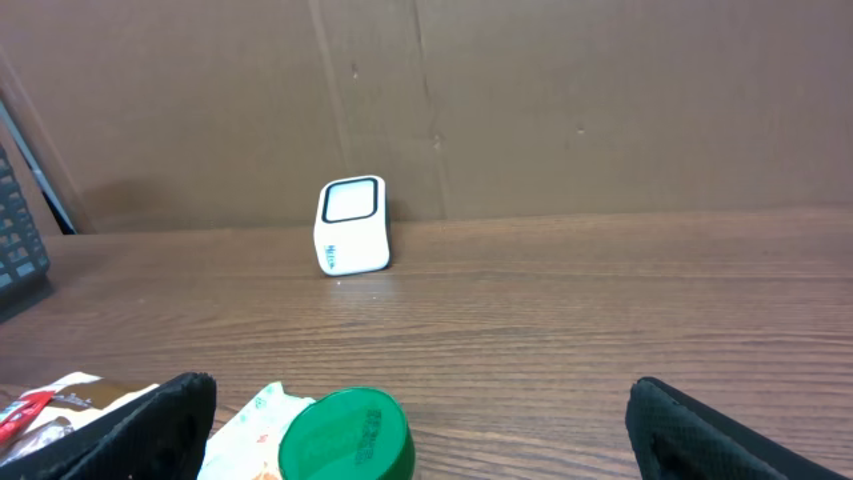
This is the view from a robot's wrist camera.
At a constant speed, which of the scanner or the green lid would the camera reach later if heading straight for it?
The scanner
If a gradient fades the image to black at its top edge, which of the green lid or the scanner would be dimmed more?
The scanner
